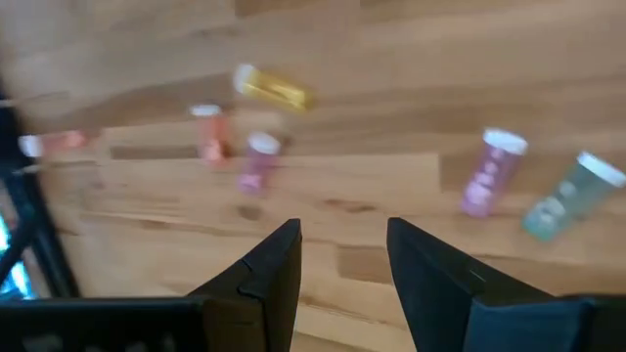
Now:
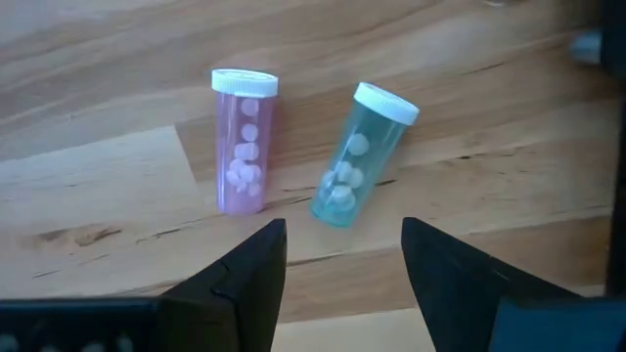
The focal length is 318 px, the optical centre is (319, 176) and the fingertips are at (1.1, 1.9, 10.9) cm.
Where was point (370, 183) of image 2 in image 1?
[570, 217]
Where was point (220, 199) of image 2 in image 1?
[464, 204]
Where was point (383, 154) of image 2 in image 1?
[587, 200]
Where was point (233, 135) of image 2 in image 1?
[480, 167]
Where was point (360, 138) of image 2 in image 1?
[571, 186]
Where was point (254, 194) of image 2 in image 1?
[483, 205]
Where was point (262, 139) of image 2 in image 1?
[499, 174]
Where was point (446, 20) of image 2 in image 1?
out of view
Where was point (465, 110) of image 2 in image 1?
out of view
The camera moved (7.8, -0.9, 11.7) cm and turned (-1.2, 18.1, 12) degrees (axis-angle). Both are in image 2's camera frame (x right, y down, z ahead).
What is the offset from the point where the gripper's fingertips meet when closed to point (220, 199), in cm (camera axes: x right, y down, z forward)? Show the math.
Same point in image 1: (464, 204)
Lens distortion: small
Corrected for the turn = (464, 204) rotated by (1.2, -18.1, -12) degrees = (357, 177)
Shift in x = 357 - 220 = 137 px
Pixels from centre = 357 - 319 = 38 px
Depth = (focal length * move right - pixels from centre * move ahead) / shift = (318 * 7.8 - 38 * 11.7) / 137 = (2480.4 - 444.6) / 137 = 2035.8 / 137 = 14.9 cm
Right of the camera = (x - centre x) * depth / focal length = (220 - 319) * 14.9 / 318 = -4.6 cm
Down from the camera = (y - centre y) * depth / focal length = (199 - 176) * 14.9 / 318 = 1.1 cm
Offset = (right, down, depth) - fingertips = (-4.6, 1.1, 14.9) - (1.1, 1.9, 10.9) = (-5.7, -0.8, 4.0) cm
Would the fingertips close on that exact spot? no
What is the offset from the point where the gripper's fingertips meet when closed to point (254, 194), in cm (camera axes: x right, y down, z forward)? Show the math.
Same point in image 1: (483, 205)
Lens distortion: small
Corrected for the turn = (483, 205) rotated by (1.2, -18.1, -12) degrees = (372, 174)
Shift in x = 372 - 254 = 118 px
Pixels from centre = 372 - 319 = 53 px
Depth = (focal length * move right - pixels from centre * move ahead) / shift = (318 * 7.8 - 53 * 11.7) / 118 = (2480.4 - 620.1) / 118 = 1860.3 / 118 = 15.8 cm
Right of the camera = (x - centre x) * depth / focal length = (254 - 319) * 15.8 / 318 = -3.2 cm
Down from the camera = (y - centre y) * depth / focal length = (194 - 176) * 15.8 / 318 = 0.9 cm
Offset = (right, down, depth) - fingertips = (-3.2, 0.9, 15.8) - (1.1, 1.9, 10.9) = (-4.3, -1.0, 4.9) cm
Would the fingertips close on that exact spot? no
